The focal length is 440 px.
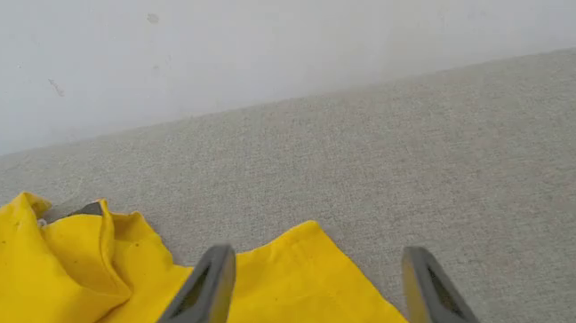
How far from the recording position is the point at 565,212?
0.659 feet

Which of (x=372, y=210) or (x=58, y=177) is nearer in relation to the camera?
(x=372, y=210)

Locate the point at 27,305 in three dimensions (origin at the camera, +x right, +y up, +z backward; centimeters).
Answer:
(-11.5, -6.4, -19.5)

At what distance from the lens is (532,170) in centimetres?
22.7

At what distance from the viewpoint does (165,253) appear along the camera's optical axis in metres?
0.219

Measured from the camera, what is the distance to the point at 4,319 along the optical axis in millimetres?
195

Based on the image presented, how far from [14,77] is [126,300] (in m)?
0.346

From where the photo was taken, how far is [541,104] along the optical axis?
27.6 centimetres

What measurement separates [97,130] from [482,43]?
0.409m

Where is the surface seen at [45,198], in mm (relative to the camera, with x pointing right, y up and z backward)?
(-158, -25, -295)

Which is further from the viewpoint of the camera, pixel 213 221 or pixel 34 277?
pixel 213 221

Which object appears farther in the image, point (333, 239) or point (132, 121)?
point (132, 121)

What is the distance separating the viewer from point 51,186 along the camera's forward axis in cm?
30.7

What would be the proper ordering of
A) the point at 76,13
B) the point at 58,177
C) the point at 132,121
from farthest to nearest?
1. the point at 132,121
2. the point at 76,13
3. the point at 58,177

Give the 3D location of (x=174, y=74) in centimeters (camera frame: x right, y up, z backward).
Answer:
(-11.2, 8.4, -45.2)

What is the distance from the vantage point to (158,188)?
0.904 feet

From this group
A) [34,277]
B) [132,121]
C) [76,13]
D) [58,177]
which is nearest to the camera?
[34,277]

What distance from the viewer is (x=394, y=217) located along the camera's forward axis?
218 millimetres

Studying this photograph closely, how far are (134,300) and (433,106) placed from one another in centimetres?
22.1

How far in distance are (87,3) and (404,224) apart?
0.345 m

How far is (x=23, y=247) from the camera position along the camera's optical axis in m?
0.218

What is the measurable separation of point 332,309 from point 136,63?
348 millimetres

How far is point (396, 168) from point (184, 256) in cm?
12.5
